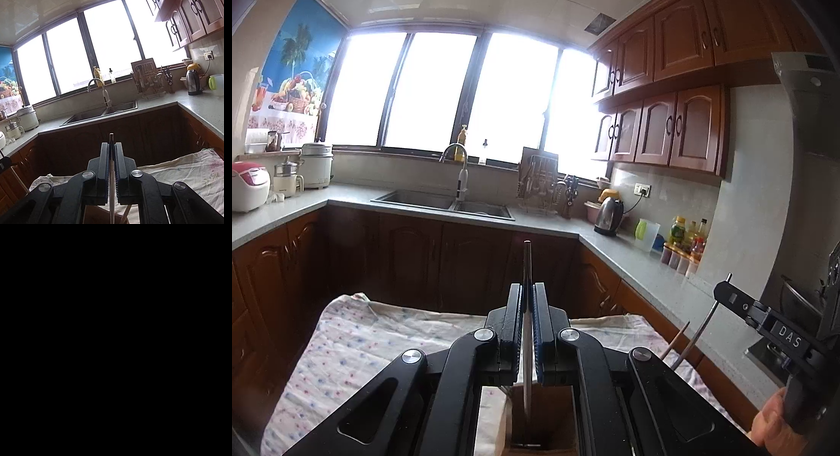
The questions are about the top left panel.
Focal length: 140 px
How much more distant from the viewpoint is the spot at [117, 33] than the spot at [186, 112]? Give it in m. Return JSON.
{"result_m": 0.80}

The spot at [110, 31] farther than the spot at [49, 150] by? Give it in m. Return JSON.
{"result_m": 0.32}

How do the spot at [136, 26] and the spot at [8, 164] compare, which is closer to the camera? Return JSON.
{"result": "spot at [8, 164]"}

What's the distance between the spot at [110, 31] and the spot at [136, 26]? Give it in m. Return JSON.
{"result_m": 0.37}

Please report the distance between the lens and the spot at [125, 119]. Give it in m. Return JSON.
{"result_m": 1.20}

